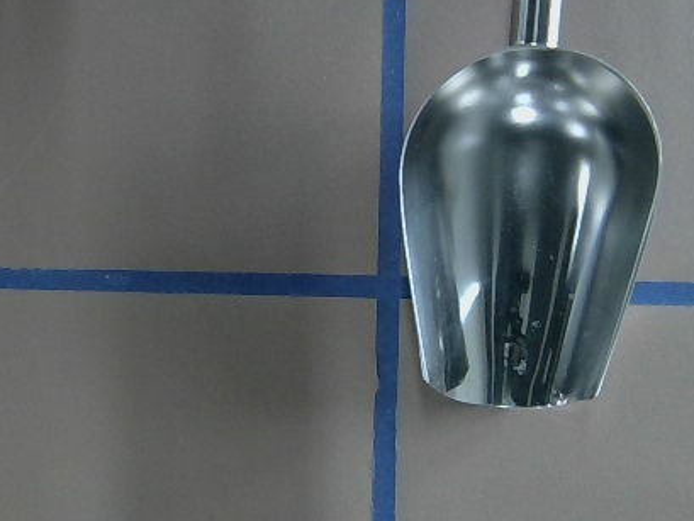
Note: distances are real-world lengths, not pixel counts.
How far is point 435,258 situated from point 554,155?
0.205 ft

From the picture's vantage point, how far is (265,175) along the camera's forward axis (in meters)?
0.351

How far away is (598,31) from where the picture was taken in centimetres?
34.5

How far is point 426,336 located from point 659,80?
0.493 ft

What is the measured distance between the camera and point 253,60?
0.351 meters

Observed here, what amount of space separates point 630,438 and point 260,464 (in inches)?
6.27

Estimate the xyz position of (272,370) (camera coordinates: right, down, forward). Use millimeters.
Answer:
(-33, 49, 351)

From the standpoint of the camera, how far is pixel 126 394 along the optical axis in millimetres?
354

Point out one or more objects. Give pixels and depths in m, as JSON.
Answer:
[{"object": "metal scoop", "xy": [530, 226], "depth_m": 0.319}]

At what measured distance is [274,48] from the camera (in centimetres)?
35.1

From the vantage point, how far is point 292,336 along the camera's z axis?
0.351 meters

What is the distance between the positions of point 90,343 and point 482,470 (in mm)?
183

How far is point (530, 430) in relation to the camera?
346mm

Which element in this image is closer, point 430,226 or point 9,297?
point 430,226

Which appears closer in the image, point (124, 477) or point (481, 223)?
point (481, 223)

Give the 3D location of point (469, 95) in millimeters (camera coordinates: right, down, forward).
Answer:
(48, -64, 308)

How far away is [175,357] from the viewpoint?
35.3cm
